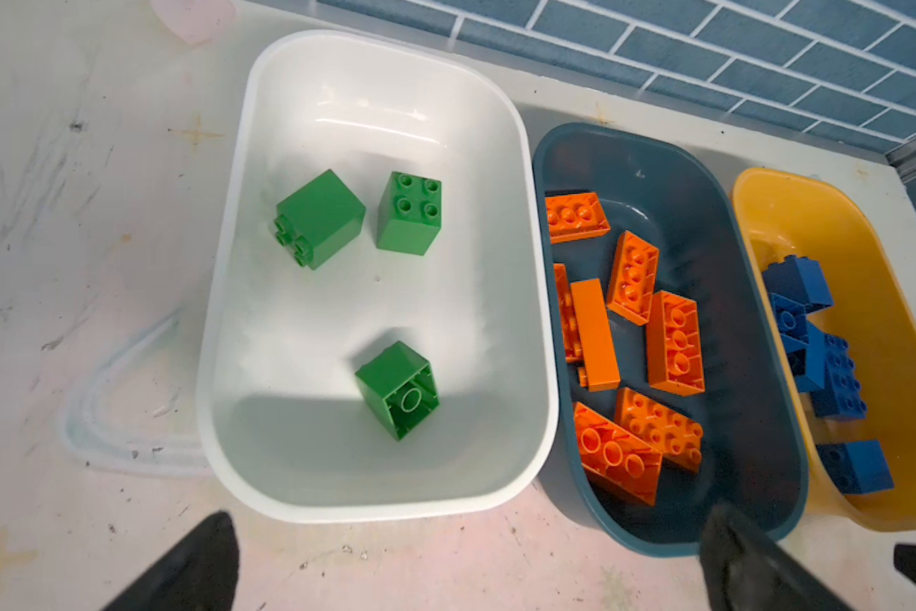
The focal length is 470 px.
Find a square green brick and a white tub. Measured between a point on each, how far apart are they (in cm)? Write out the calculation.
Square green brick: pixel (398, 387), depth ≈ 24.7 cm
White tub: pixel (355, 105), depth ≈ 32.4 cm
Difference in the image plane ≈ 16.4 cm
Depth difference = 32.4 - 24.7 = 7.7 cm
Distance = √(difference in the image plane² + depth difference²) = √(16.4² + 7.7²) = 18.1 cm
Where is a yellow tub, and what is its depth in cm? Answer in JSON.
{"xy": [794, 213], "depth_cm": 42.6}
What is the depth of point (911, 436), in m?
0.354
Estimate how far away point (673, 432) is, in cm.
32.3
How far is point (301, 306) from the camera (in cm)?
27.8
